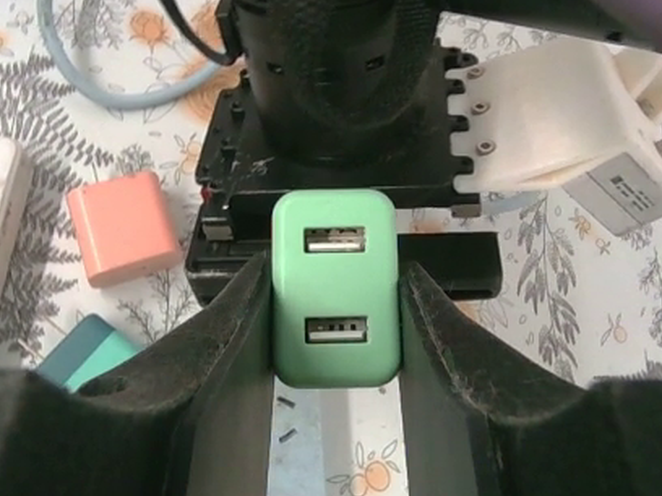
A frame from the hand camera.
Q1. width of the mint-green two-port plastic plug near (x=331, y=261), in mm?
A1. Approx. 25 millimetres.

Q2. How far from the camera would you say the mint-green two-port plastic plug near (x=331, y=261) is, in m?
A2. Approx. 0.127 metres.

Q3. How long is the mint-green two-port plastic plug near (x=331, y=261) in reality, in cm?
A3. Approx. 3.9 centimetres.

